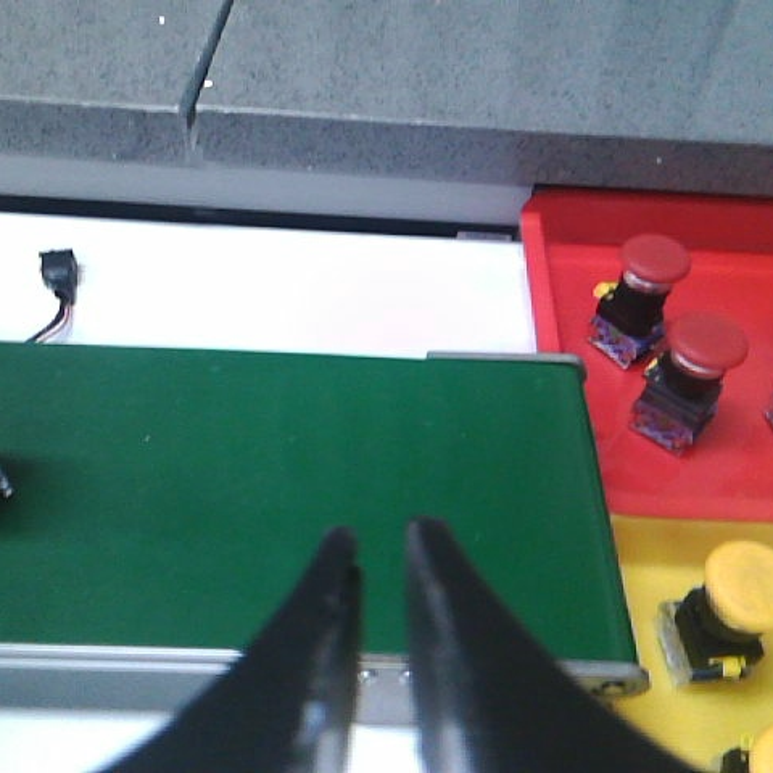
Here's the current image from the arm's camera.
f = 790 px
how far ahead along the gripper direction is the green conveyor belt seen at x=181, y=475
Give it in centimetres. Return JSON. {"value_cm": 20.3}
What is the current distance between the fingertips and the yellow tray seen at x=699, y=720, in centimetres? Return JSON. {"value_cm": 29.0}
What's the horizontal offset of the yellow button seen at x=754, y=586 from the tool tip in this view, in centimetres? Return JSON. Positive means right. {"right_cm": 13.9}
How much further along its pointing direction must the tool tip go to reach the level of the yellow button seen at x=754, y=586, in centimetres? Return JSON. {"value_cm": 16.0}
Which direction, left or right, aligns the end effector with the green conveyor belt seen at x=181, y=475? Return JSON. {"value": "left"}
